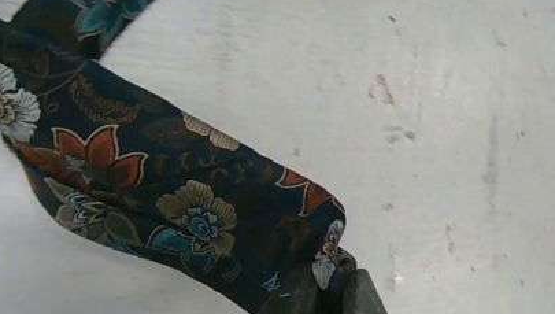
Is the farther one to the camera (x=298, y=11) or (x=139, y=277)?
(x=298, y=11)

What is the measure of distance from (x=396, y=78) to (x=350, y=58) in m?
0.03

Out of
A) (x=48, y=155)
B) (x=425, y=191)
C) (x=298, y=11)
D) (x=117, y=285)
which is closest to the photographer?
(x=48, y=155)

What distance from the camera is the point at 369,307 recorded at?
0.356 feet

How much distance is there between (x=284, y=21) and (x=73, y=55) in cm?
8.8

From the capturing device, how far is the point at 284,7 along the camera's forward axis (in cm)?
25.1

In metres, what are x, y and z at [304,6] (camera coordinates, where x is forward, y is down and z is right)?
(0.254, -0.062, 0.012)

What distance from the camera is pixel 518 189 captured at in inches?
11.54

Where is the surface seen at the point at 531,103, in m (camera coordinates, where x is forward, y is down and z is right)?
(0.295, -0.028, 0.131)

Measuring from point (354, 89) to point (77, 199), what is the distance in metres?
0.12

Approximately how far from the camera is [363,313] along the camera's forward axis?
0.10m

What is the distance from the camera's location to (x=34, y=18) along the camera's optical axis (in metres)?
0.21

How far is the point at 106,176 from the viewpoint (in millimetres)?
197

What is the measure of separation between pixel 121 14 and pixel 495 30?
0.569 feet

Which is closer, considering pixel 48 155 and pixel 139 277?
pixel 48 155

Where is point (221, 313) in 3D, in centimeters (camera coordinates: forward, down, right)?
(24.3, 6.4, -2.2)

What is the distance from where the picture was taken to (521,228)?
0.966 feet

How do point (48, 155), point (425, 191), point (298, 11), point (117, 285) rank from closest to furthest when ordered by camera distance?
point (48, 155)
point (117, 285)
point (298, 11)
point (425, 191)

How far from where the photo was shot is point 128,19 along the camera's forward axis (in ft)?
0.76

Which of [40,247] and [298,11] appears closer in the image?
[40,247]

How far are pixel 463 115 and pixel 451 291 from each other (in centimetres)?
8.6

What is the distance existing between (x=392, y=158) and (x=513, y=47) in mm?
89

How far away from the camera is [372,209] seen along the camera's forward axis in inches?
10.44
